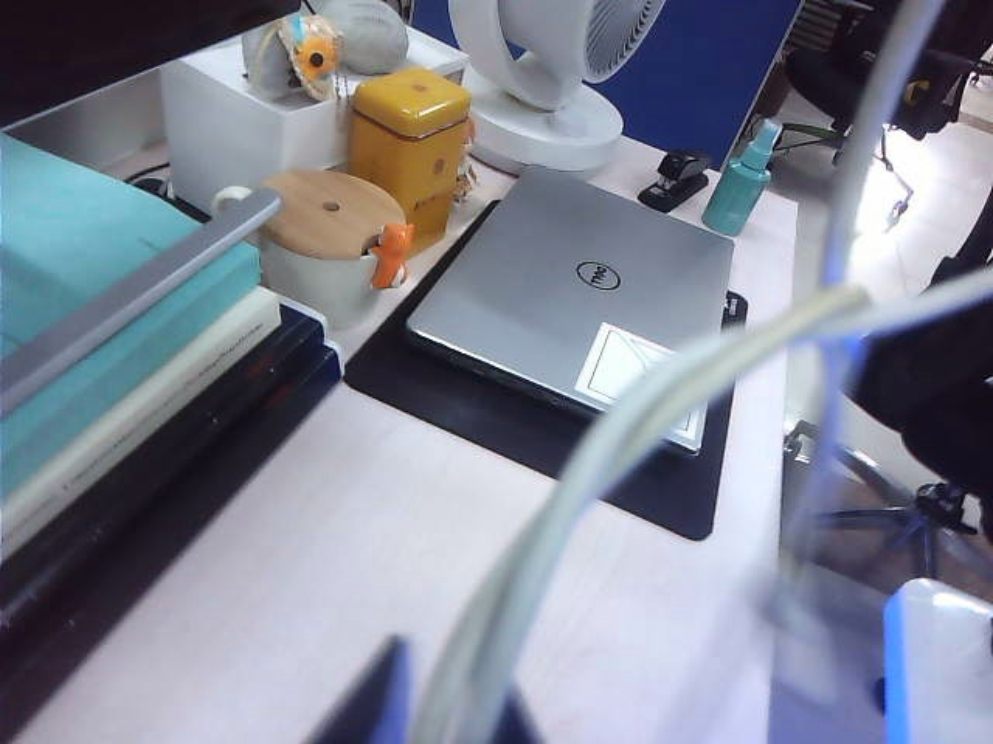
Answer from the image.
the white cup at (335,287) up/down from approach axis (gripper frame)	10.1 cm down
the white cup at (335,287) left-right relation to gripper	left
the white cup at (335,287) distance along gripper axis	38.0 cm
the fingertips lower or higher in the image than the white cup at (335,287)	lower
